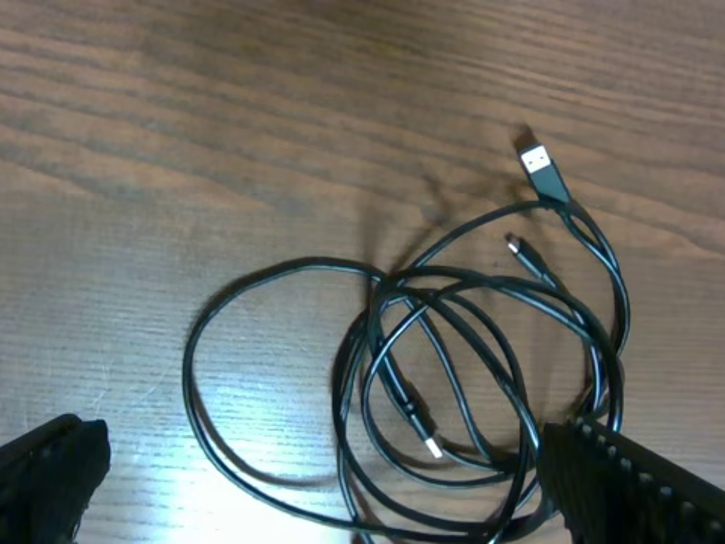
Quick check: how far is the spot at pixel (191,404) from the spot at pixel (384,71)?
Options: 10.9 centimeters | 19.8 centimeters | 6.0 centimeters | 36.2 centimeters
19.8 centimeters
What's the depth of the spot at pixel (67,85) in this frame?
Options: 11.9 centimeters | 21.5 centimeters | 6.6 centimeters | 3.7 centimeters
21.5 centimeters
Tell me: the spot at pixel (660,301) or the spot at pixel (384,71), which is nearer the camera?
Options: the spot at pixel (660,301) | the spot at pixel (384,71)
the spot at pixel (384,71)
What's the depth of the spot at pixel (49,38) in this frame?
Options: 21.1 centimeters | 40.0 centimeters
21.1 centimeters
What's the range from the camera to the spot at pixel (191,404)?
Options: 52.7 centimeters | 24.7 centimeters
24.7 centimeters
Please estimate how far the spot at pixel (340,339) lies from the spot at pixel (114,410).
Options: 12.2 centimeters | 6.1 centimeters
12.2 centimeters
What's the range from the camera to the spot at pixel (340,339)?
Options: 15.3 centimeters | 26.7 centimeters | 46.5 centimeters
26.7 centimeters
